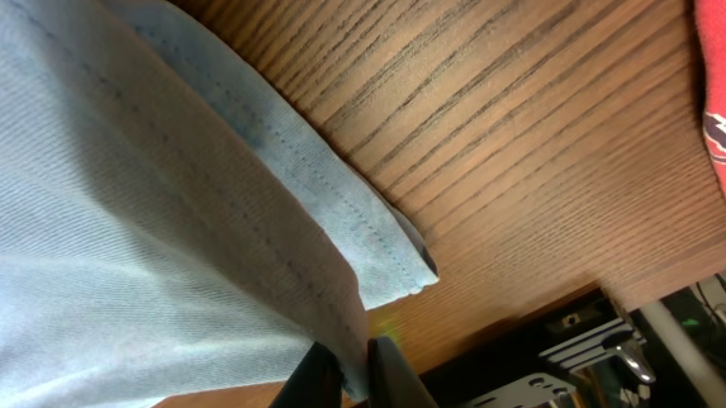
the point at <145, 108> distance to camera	10.1 centimeters.
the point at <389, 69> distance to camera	11.3 centimeters.
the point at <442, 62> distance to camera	11.5 centimeters.
